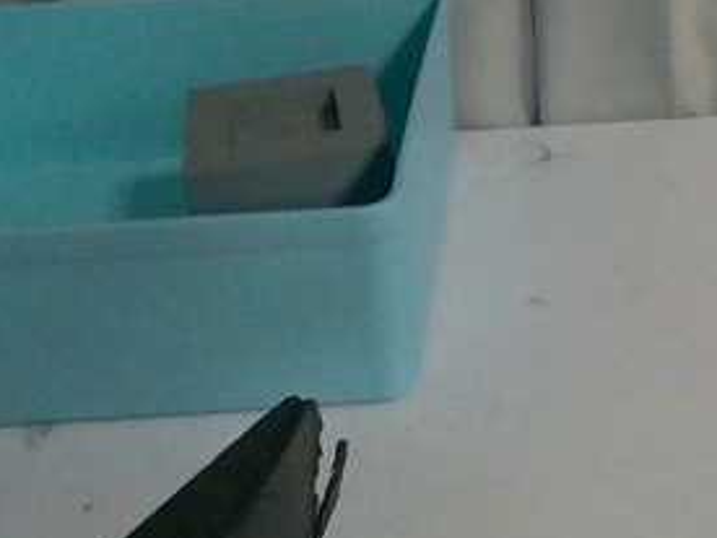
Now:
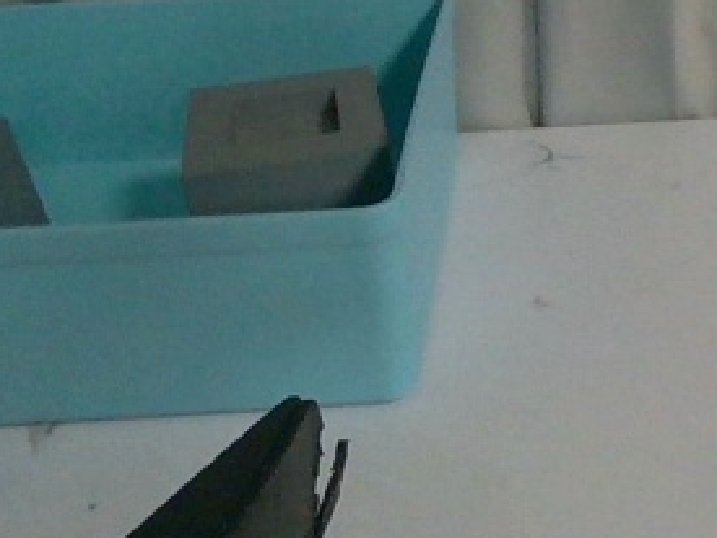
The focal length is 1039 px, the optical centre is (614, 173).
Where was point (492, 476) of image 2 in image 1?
[490, 476]
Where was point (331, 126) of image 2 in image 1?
[330, 124]
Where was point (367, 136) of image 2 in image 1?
[367, 134]
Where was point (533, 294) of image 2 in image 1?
[532, 293]
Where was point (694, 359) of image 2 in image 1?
[693, 358]
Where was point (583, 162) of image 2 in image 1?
[581, 161]
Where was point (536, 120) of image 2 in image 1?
[533, 119]
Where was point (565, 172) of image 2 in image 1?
[563, 171]
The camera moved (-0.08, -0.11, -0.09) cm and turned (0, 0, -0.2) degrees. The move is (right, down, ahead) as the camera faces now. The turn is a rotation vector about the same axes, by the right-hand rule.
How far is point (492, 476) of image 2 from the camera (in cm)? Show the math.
Match in image 1: (490, 476)
Lens distortion: small
Without the rotation = (490, 476) rotated by (0, 0, 0.2) degrees = (489, 476)
Shift in x = 489 − 492 = -3 px, too small to triangulate
Estimated depth ≈ 40.6 cm
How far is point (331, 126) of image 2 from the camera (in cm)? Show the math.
Match in image 1: (330, 124)
Lens distortion: small
Without the rotation = (330, 124) rotated by (0, 0, 0.2) degrees = (330, 123)
Shift in y = 123 − 126 = -3 px, too small to triangulate
Estimated depth ≈ 49.4 cm
